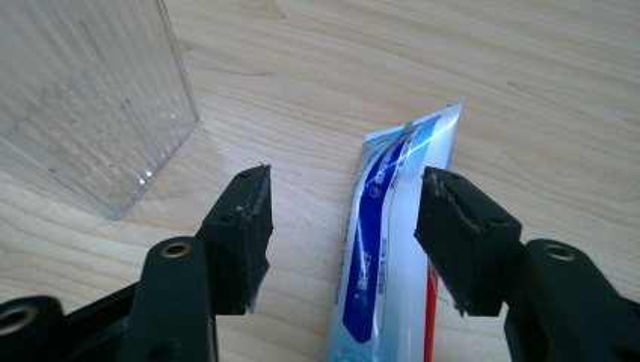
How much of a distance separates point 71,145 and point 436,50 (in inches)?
9.13

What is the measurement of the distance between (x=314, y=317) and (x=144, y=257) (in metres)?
0.088

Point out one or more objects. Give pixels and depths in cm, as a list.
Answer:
- blue-and-white tube (393, 249): 13.3 cm

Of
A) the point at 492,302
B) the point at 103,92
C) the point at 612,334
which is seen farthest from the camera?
the point at 103,92

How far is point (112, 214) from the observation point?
165mm

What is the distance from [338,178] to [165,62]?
0.344 ft

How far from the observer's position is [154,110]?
0.528 feet

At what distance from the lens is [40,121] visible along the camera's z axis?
0.112 meters

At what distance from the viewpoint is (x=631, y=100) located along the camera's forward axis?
223mm

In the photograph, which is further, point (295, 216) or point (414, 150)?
point (295, 216)

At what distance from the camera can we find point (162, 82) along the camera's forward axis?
0.158 metres

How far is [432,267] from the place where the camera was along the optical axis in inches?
5.30

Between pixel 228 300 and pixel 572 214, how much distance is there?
0.190 m

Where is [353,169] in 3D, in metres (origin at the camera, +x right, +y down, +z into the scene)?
(0.020, -0.006, 0.188)

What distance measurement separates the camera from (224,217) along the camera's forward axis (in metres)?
0.075

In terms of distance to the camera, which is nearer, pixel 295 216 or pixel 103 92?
pixel 103 92

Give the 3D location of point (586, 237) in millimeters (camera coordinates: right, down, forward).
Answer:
(142, 30, 173)

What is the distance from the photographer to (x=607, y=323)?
0.050 m
